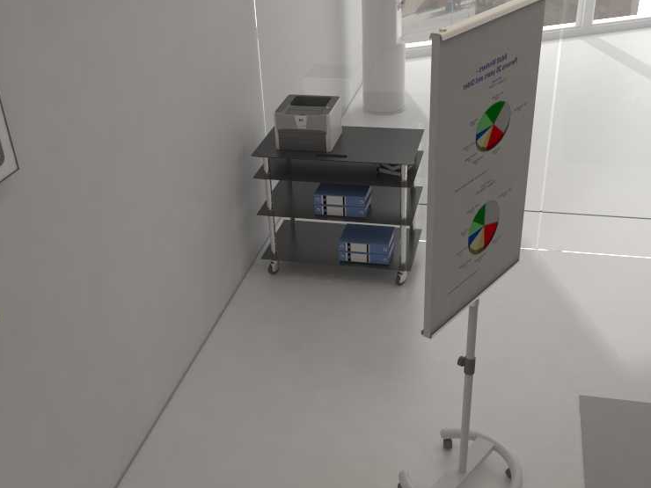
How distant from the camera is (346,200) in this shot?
4.81 metres

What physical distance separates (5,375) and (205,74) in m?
2.15

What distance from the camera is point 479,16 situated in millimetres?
2397

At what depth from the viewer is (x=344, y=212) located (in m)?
4.85

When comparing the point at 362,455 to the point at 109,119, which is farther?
the point at 362,455

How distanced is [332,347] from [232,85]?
1672mm

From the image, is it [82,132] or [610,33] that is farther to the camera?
[610,33]

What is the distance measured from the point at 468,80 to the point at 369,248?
2.54 metres

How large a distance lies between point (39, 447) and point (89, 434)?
38cm

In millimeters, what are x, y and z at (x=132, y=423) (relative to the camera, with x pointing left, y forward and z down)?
(923, 3697, 858)

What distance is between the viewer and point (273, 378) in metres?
4.22

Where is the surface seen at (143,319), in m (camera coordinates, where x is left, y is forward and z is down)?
(0.87, 3.74, 0.36)

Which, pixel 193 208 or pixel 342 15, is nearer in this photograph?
pixel 193 208

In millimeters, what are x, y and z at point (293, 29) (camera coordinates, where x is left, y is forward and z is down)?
(202, 4973, -1347)

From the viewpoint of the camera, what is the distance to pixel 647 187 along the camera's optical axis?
493 cm

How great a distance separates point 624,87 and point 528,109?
2166mm

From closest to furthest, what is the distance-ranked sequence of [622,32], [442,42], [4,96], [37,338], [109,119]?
[442,42]
[4,96]
[37,338]
[109,119]
[622,32]

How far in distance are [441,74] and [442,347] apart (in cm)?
238

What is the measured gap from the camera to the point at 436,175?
8.05 ft

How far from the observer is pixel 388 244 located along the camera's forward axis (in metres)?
4.88

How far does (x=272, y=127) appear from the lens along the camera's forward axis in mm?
5332

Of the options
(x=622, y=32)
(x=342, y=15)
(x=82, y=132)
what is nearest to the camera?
(x=82, y=132)

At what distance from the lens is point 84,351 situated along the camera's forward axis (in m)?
3.22
